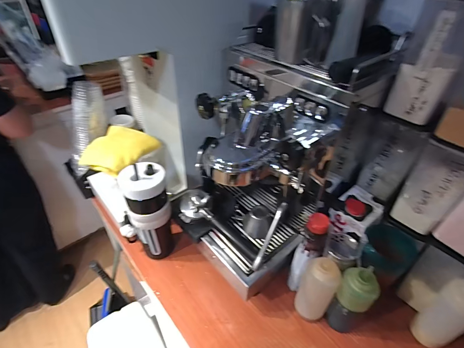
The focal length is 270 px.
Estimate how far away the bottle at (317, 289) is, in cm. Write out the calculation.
Edge pixels: (332, 259), (303, 318)
Actual size ≈ 12.2 cm
Size in pixels = sqrt((332 - 303)^2 + (318 - 259)^2) = 66 px
Distance = focal length * actual size / size in pixels = 270 * 12.2 / 66 = 49.9 cm
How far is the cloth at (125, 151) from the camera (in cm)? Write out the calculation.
Edge pixels: (78, 162), (161, 143)
Actual size ≈ 20.2 cm
Size in pixels = sqrt((161 - 78)^2 + (162 - 143)^2) = 85 px
Distance = focal length * actual size / size in pixels = 270 * 20.2 / 85 = 64.2 cm
